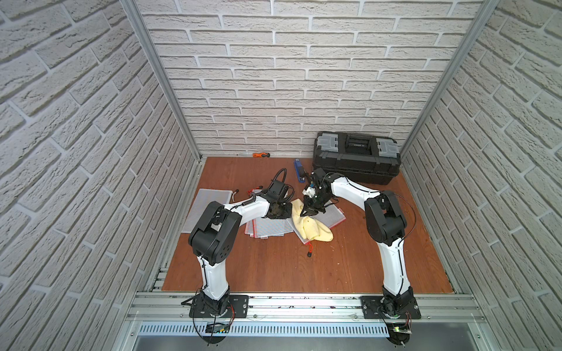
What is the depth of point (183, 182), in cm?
111.6
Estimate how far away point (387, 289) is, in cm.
66.2
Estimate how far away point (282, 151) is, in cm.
124.1
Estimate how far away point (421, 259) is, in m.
0.871
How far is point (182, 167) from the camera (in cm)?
111.1
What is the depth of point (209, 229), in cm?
51.9
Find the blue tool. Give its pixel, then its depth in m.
(301, 172), 1.081 m
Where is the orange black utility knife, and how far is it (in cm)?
(255, 154), 124.3 cm
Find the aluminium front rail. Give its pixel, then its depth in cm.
(277, 309), 76.6 cm
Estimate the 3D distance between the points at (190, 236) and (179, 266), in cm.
44.2
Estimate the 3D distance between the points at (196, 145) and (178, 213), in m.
0.391
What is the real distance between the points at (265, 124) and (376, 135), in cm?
60.1
